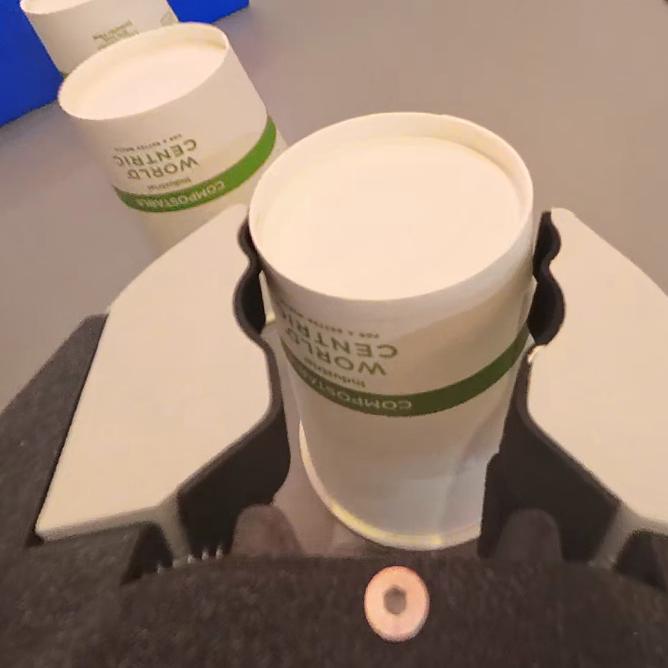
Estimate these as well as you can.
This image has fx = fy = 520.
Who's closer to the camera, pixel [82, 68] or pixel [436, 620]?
pixel [436, 620]
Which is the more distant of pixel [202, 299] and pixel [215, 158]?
pixel [215, 158]
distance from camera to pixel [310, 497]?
~8.0 in
